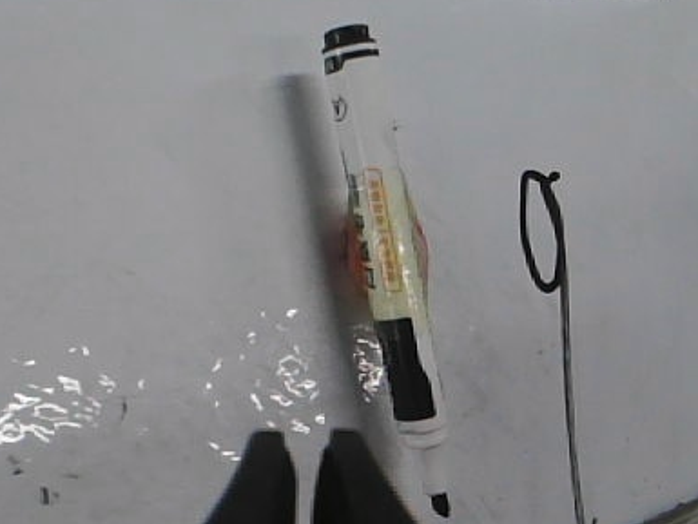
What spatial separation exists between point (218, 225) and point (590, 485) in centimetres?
17.2

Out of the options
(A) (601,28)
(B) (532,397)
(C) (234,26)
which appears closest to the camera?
(C) (234,26)

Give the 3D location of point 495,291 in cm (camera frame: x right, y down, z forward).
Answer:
(4.8, 0.9, 29.6)

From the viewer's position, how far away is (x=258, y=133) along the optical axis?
243mm

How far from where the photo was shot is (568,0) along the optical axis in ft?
1.059

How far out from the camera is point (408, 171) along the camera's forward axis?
275 mm

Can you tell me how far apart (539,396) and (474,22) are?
0.127 metres

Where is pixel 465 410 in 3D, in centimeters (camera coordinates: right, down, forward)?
(3.6, 4.7, 28.5)

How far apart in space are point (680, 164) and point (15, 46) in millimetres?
261

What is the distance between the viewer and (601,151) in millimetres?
331

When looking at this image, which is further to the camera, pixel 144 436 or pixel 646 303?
pixel 646 303

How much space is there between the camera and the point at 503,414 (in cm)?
29.5

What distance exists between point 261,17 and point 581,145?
0.447ft

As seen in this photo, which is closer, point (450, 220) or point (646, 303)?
point (450, 220)

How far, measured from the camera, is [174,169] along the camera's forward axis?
0.227 m

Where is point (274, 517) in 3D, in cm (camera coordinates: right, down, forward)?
(-0.7, 2.6, 9.0)

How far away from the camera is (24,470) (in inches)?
7.86

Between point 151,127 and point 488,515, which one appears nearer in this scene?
point 151,127

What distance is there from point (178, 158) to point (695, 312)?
0.235 m

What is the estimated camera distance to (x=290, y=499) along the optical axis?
94 millimetres

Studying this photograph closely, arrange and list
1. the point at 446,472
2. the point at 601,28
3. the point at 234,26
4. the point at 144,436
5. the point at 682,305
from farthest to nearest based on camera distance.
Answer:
the point at 682,305 > the point at 601,28 > the point at 446,472 > the point at 234,26 > the point at 144,436

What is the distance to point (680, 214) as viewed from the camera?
36.2 cm

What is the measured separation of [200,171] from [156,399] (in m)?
0.059
